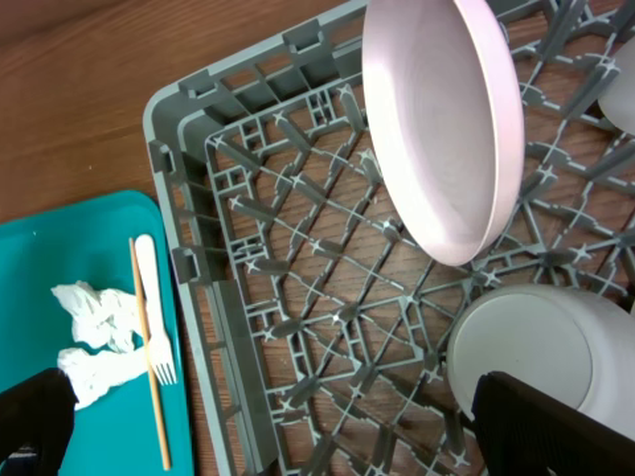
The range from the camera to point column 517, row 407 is 8 cm.
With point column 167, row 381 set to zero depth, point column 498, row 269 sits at -7 cm.
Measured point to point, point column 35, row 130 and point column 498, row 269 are 55 cm apart.
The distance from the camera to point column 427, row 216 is 32 cm.
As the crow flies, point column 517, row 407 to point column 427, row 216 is 25 cm.
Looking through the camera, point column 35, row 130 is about 51 cm away.
